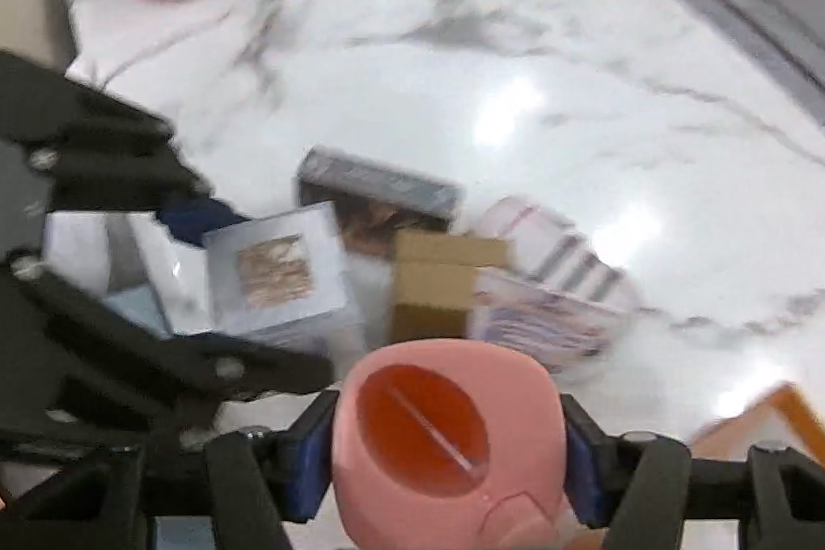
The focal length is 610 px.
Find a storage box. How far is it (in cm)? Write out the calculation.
Pixel: (375, 199)
Opposite edges: (298, 187), (446, 230)
Span in pixels = √((446 − 298)² + (230 − 187)²) = 154 px
True span ≈ 8.5 cm
Depth = focal length × true span ÷ span in pixels = 610 × 8.5 ÷ 154 = 33.7 cm
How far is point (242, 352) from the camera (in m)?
0.167
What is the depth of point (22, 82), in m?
0.150
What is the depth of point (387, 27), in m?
0.494
